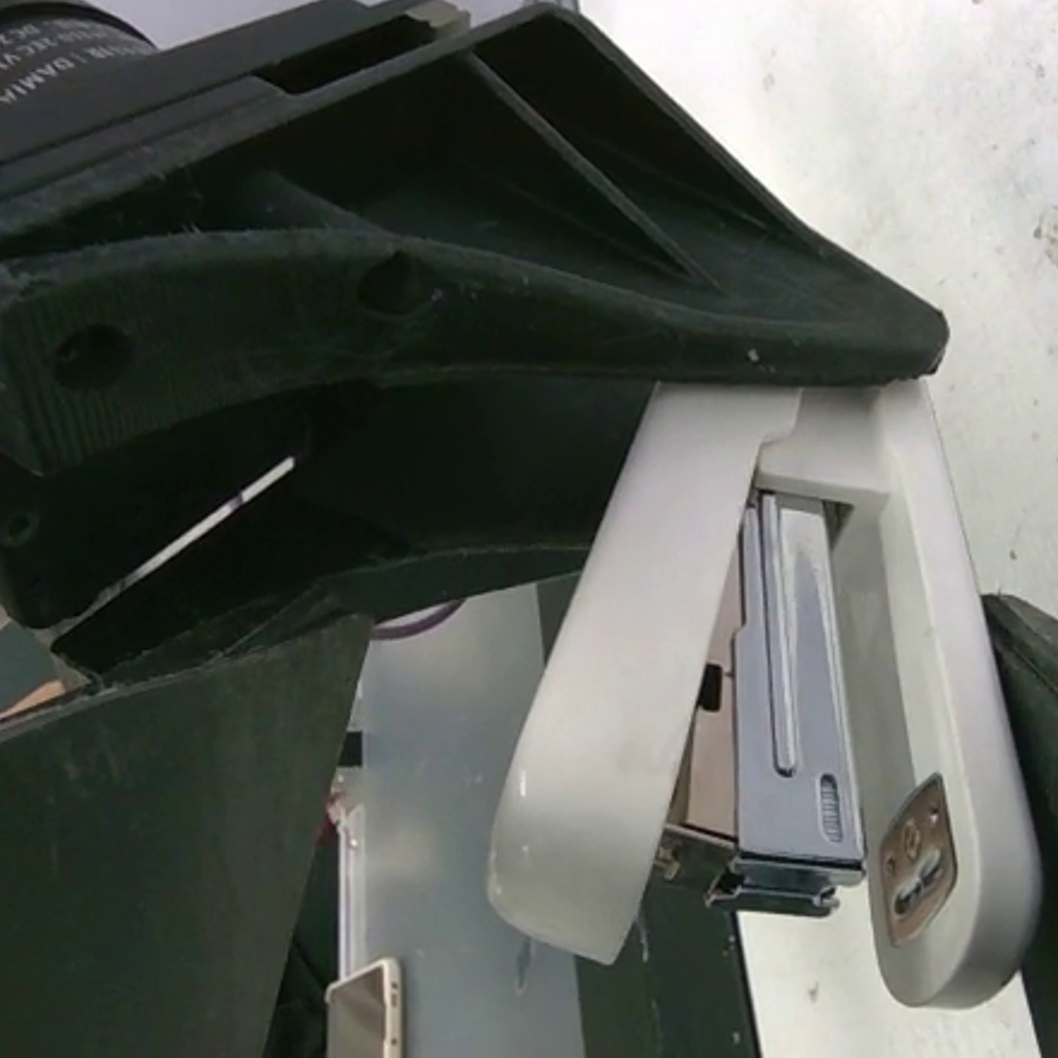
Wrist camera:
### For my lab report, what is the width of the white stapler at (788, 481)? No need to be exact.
I'd estimate 5 centimeters.

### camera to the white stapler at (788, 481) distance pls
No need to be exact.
Depth: 14 centimeters.

